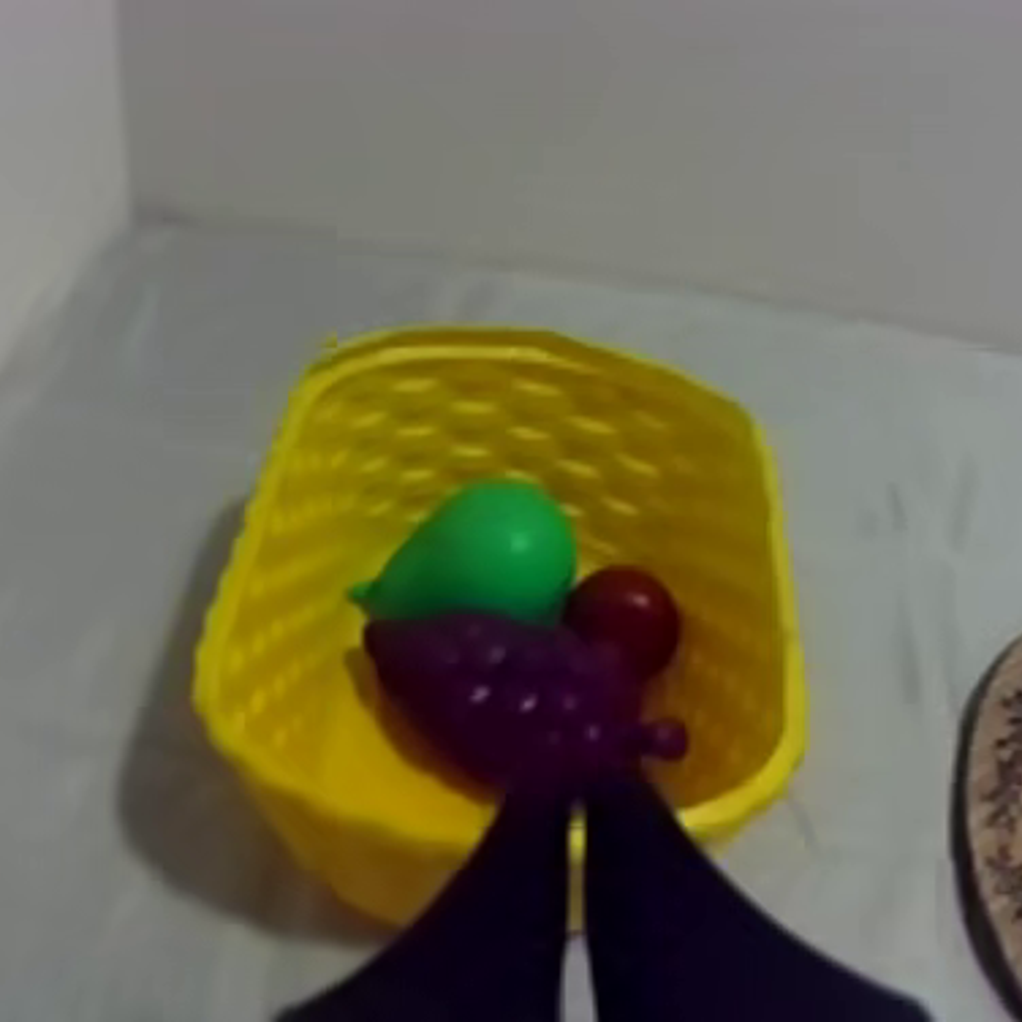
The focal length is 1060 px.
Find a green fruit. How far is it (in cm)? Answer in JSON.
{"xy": [487, 558], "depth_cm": 40.6}
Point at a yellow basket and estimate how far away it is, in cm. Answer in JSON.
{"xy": [436, 406], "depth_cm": 43.8}
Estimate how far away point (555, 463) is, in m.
0.457
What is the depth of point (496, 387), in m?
0.438
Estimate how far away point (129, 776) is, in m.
0.380
